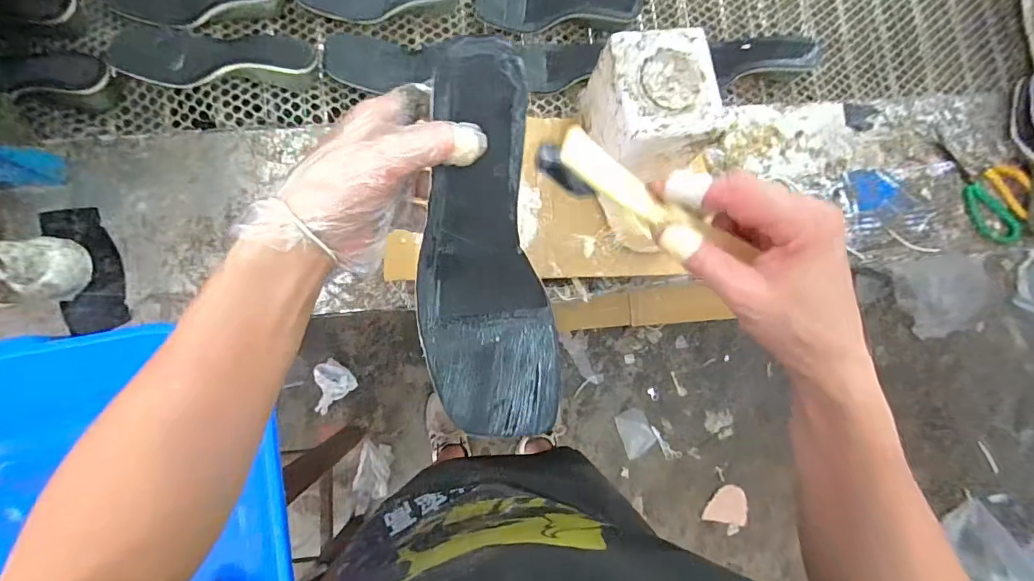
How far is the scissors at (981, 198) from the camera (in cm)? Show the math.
Edges: (942, 139), (991, 241)
Real size across the line of sight ≈ 16.3 cm
Size in the image = √((991 − 942)² + (241 − 139)²) = 113 px
Focal length ≈ 470 px
Depth = focal length × real size / size in the image = 470 × 16.3 / 113 = 67.8 cm
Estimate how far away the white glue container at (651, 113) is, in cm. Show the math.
Edges: (651, 30), (651, 181)
Real size across the line of sight ≈ 16.2 cm
Size in the image = 181 − 30 = 151 px
Depth = focal length × real size / size in the image = 470 × 16.2 / 151 = 50.4 cm
